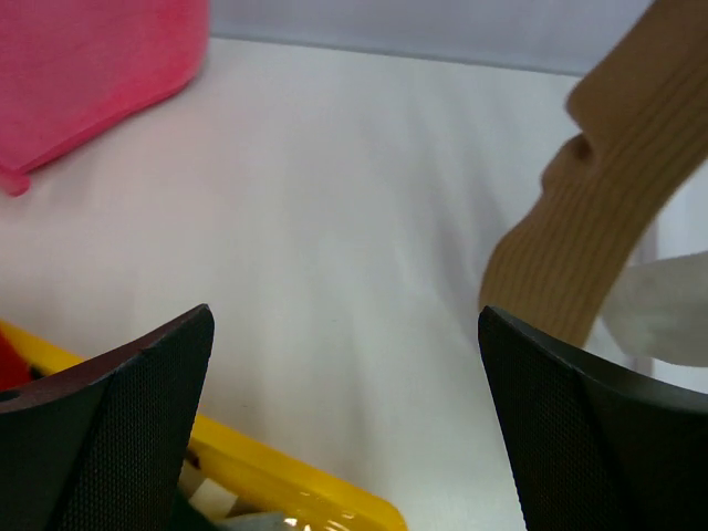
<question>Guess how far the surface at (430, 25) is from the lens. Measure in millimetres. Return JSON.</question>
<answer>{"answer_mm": 522}</answer>
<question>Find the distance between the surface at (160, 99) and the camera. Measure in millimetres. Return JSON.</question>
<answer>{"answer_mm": 402}</answer>
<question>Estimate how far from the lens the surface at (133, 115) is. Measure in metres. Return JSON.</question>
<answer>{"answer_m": 0.397}</answer>
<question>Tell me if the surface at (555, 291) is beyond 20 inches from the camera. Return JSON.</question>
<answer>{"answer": false}</answer>
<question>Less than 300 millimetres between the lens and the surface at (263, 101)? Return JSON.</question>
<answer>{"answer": false}</answer>
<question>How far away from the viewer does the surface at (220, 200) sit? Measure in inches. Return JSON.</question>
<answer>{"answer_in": 14.5}</answer>
